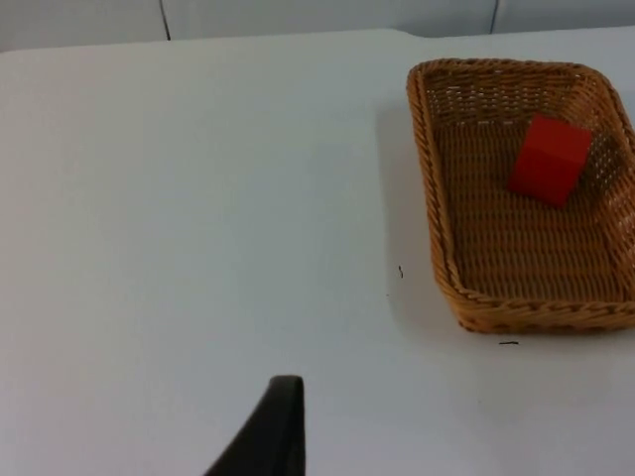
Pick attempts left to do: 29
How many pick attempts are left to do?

There are 29 pick attempts left to do.

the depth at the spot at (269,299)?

0.484 meters

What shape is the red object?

The red object is shaped like a cube or box-like block.

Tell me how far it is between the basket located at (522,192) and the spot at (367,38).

0.310 meters

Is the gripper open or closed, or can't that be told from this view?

Can't be told from this view

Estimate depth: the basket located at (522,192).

0.534 meters

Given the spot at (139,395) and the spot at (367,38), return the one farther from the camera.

The spot at (367,38)

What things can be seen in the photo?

Wicker basket, red block, white table, black gripper part

